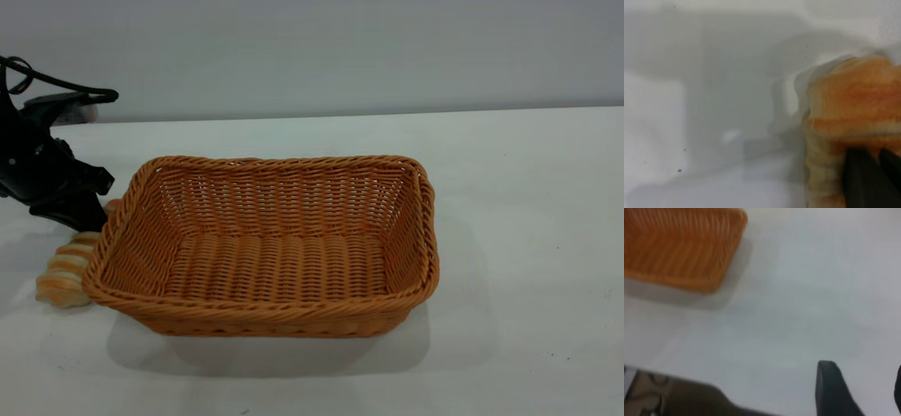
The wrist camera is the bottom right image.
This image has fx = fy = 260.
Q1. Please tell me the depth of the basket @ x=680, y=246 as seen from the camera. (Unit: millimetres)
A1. 570 millimetres

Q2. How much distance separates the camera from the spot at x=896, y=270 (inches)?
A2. 20.6 inches

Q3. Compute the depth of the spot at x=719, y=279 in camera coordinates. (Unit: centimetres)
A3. 47.4 centimetres

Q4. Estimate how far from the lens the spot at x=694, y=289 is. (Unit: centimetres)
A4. 46.0 centimetres

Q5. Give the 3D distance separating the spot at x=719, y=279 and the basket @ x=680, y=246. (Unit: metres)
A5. 0.159 metres

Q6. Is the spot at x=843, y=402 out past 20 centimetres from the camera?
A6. no

